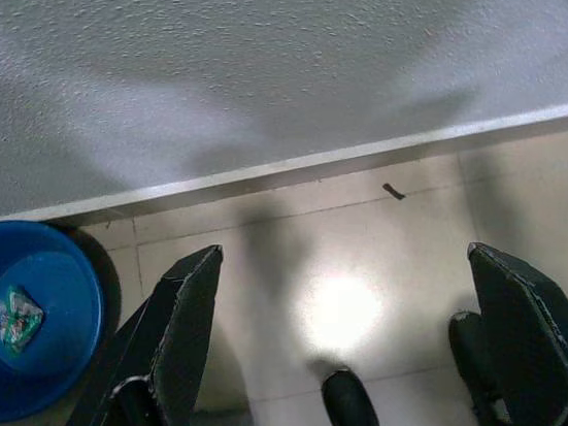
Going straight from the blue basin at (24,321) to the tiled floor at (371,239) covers 0.589 metres.
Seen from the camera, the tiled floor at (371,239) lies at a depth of 0.722 metres.
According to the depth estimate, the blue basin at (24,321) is 0.683 metres from the camera.
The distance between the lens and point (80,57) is 0.289 metres.
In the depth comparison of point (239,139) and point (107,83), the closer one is point (107,83).
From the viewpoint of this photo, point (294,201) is 0.739 metres away.
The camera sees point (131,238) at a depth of 0.750 metres.
